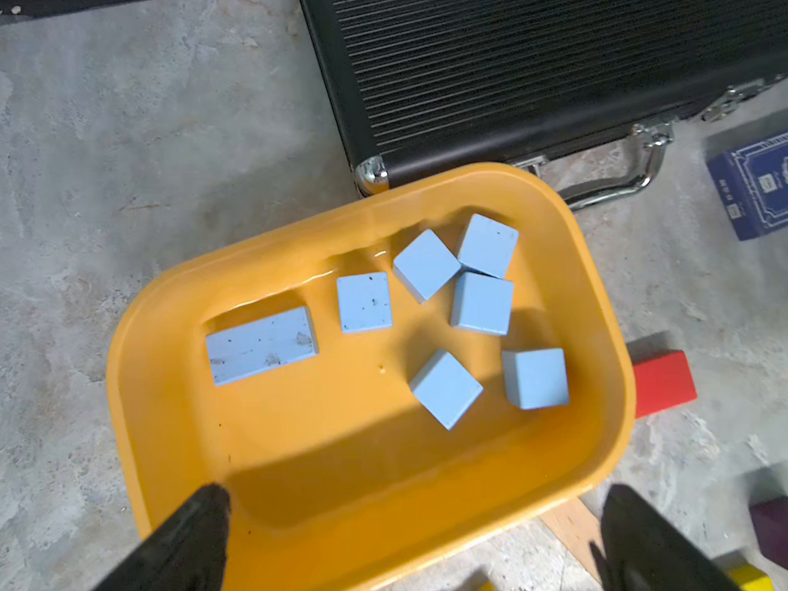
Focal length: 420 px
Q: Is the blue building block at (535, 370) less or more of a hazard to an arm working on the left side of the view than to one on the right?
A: less
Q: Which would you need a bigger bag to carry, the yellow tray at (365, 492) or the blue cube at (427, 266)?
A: the yellow tray
